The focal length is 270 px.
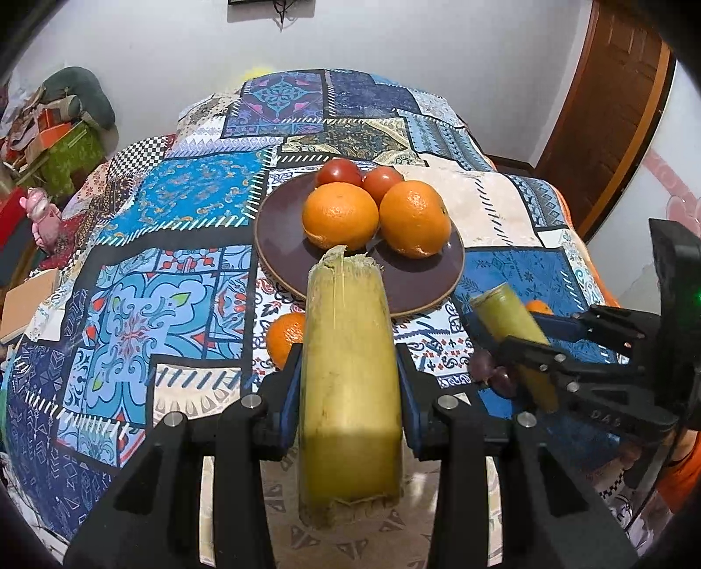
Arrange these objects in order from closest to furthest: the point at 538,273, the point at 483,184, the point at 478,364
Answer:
the point at 478,364 → the point at 538,273 → the point at 483,184

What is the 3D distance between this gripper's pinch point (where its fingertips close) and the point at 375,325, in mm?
36

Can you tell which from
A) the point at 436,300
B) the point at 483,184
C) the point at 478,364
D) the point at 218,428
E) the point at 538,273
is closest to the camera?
the point at 218,428

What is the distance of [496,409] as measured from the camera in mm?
158

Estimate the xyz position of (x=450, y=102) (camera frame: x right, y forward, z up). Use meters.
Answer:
(0.615, 1.330, 1.133)

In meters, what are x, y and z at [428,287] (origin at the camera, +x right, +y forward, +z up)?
(0.063, 0.217, -0.004)

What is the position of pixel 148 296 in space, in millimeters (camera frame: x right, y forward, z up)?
(-166, 174, -11)

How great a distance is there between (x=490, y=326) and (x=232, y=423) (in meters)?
0.18

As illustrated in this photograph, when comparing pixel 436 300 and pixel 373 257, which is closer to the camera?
pixel 436 300

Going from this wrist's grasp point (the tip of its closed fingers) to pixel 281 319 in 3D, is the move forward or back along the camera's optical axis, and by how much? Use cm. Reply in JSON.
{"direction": "forward", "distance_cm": 2.4}

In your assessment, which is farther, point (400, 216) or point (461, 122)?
point (461, 122)

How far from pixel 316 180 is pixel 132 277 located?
0.658 ft

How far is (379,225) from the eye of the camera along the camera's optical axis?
221 mm

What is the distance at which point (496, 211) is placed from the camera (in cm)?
29.9

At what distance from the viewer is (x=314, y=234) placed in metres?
0.21

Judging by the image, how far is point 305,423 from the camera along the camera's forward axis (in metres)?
0.08

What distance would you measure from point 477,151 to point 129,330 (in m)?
0.68

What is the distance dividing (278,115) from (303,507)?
1.906ft

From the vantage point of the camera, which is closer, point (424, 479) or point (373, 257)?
point (424, 479)

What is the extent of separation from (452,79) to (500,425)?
1.79 meters

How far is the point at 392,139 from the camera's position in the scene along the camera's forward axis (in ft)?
1.52

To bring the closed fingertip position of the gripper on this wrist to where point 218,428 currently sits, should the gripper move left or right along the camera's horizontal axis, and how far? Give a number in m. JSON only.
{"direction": "left", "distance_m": 0.038}

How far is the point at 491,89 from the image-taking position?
1253mm

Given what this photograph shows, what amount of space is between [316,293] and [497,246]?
0.786 ft

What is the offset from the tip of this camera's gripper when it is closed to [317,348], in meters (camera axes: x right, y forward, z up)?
(-0.012, -0.036, 0.011)

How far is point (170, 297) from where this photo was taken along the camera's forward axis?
7.03 inches

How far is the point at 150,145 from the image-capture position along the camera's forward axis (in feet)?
1.96
